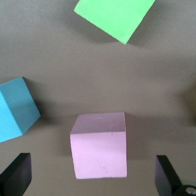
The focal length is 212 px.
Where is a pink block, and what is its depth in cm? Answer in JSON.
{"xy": [98, 145], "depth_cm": 23.9}
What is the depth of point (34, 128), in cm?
30.4
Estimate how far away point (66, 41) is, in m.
0.271
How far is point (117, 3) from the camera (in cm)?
20.1
